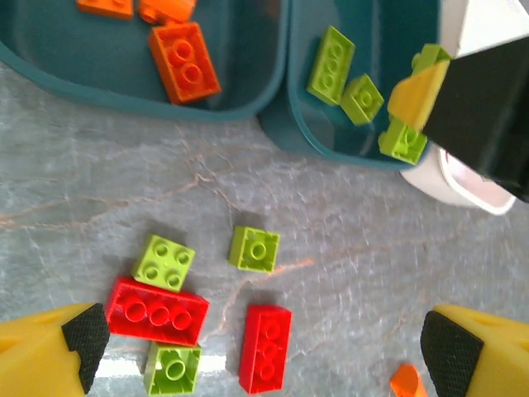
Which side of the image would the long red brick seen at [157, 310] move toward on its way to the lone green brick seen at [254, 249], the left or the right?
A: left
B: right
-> B: right
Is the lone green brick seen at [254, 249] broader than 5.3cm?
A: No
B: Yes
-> A: No
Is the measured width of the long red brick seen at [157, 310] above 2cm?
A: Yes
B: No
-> A: Yes
